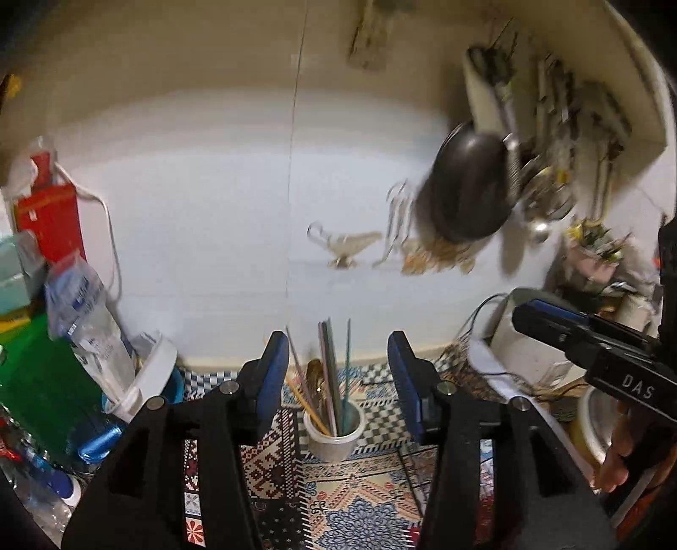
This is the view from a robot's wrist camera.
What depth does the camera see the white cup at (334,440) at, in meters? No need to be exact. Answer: 0.31 m
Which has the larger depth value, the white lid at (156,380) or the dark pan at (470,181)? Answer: the dark pan
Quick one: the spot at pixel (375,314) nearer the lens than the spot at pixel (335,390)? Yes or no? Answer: no
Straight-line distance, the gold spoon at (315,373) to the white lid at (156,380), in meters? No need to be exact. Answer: 0.25 m
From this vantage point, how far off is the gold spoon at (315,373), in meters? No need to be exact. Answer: 0.38 m
